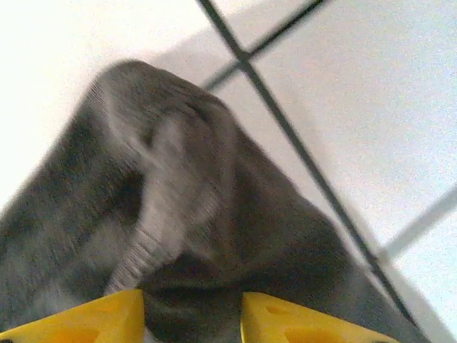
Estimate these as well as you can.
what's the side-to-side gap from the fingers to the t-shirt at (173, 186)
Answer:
Left 0.5 cm
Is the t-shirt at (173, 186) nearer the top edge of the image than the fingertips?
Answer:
Yes
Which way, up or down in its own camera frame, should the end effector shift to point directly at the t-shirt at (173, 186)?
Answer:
Up
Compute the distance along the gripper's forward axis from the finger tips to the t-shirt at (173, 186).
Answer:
1.3 cm
